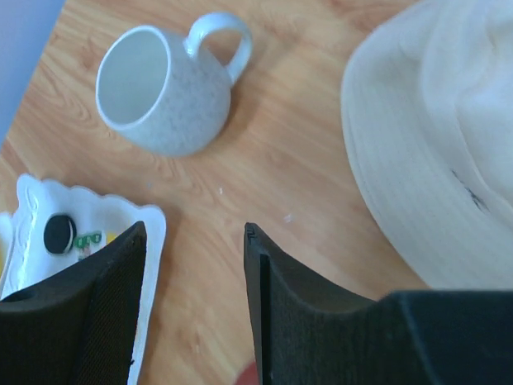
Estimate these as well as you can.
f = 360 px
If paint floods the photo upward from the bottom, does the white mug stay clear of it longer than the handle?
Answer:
No
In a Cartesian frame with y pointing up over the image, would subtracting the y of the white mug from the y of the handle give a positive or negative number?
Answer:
Positive
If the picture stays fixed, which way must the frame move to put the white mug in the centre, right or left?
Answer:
Left
